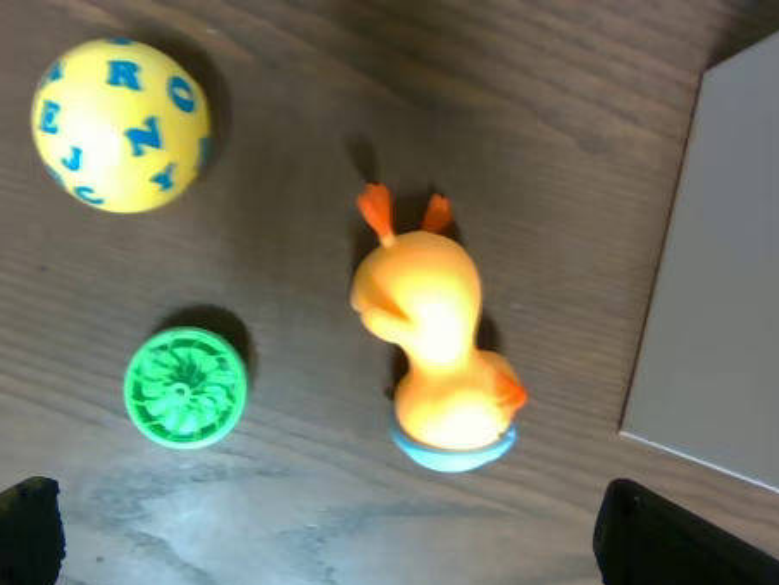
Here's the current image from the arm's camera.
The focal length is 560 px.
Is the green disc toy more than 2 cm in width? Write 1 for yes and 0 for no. 1
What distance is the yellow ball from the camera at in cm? 19 cm
